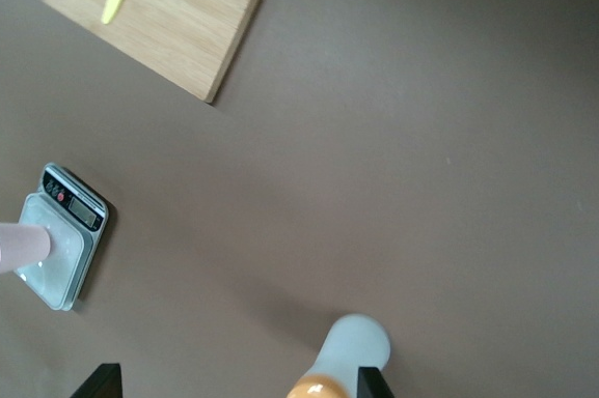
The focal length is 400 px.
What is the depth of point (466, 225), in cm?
39.7
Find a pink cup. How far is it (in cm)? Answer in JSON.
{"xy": [0, 248], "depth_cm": 53.1}
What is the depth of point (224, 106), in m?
0.499
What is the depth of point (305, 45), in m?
0.447
